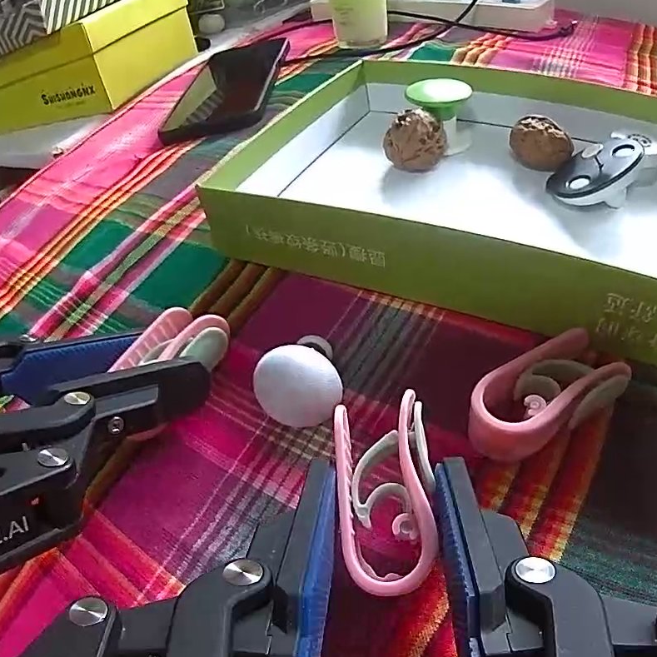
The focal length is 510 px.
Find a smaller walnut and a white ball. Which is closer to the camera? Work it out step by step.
Smaller walnut: at (540, 141), depth ~ 20.9 cm
White ball: at (299, 390), depth ~ 14.0 cm
Compare the depths: 14.0 < 20.9
Closer to the camera: white ball
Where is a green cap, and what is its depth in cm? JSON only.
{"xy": [437, 97], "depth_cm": 22.2}
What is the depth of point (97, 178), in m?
0.293
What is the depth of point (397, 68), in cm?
25.6
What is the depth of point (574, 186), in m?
0.194
